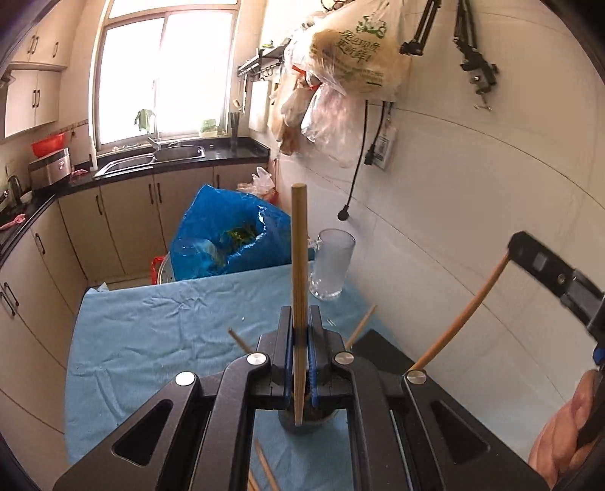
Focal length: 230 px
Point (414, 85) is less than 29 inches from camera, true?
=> Yep.
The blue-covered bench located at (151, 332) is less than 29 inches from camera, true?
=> Yep.
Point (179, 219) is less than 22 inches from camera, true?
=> Nope.
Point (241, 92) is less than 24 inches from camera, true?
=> Nope.
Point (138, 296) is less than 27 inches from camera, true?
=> Yep.
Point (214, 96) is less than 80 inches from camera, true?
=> Yep.
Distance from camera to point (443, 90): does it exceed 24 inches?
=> Nope.
